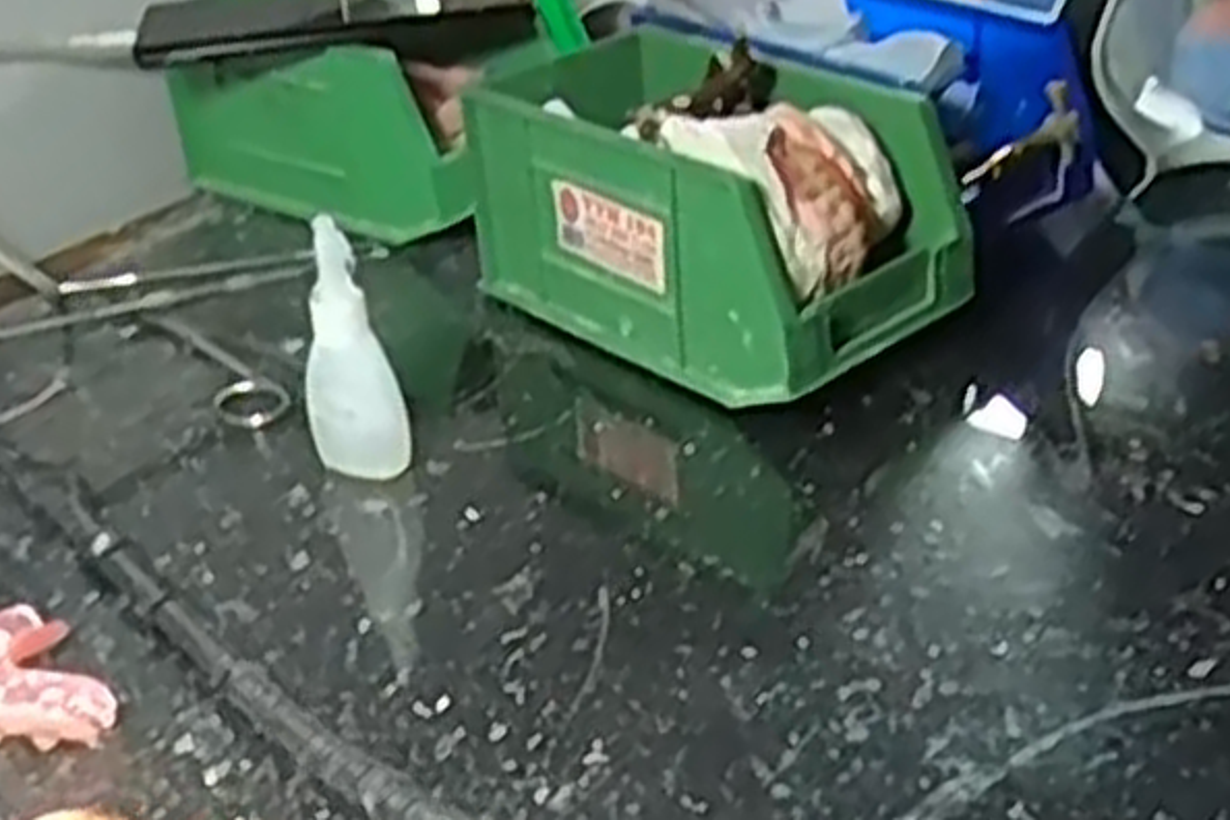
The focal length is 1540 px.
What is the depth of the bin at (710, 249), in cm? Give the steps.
Opposite edges: (465, 122), (975, 256)
True span ≈ 19.6 cm
Span in the image = sqrt((975 - 465)^2 + (256 - 122)^2) = 527 px
Depth = focal length * true span / span in the image = 1540 * 19.6 / 527 = 57.3 cm
